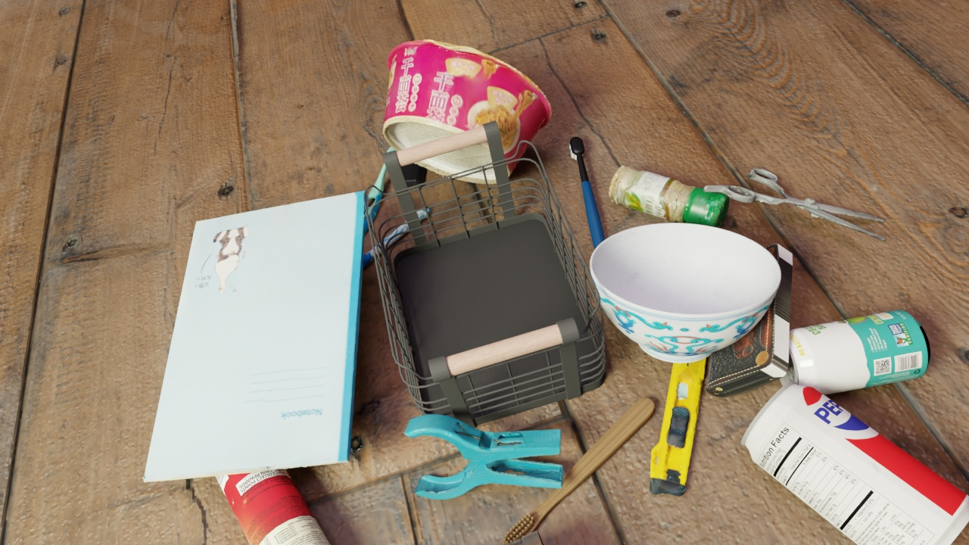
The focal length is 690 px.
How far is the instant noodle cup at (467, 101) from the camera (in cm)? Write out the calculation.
Edge pixels: (385, 108), (551, 108)
Physical size ≈ 17.1 cm
Apparent size = 551 - 385 = 166 px
Depth = focal length × physical size / apparent size = 690 × 17.1 / 166 = 71.1 cm
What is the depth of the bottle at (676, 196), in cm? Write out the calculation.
Edge pixels: (610, 181), (725, 216)
Physical size ≈ 11.7 cm
Apparent size = √((725 - 610)² + (216 - 181)²) = 120 px
Depth = focal length × physical size / apparent size = 690 × 11.7 / 120 = 67.3 cm
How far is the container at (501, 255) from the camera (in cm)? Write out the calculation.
Edge pixels: (439, 137), (522, 411)
Physical size ≈ 25.0 cm
Apparent size = √((522 - 439)² + (411 - 137)²) = 286 px
Depth = focal length × physical size / apparent size = 690 × 25.0 / 286 = 60.3 cm
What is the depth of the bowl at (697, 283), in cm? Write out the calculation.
Edge pixels: (590, 275), (781, 275)
Physical size ≈ 15.5 cm
Apparent size = 781 - 590 = 191 px
Depth = focal length × physical size / apparent size = 690 × 15.5 / 191 = 56.0 cm
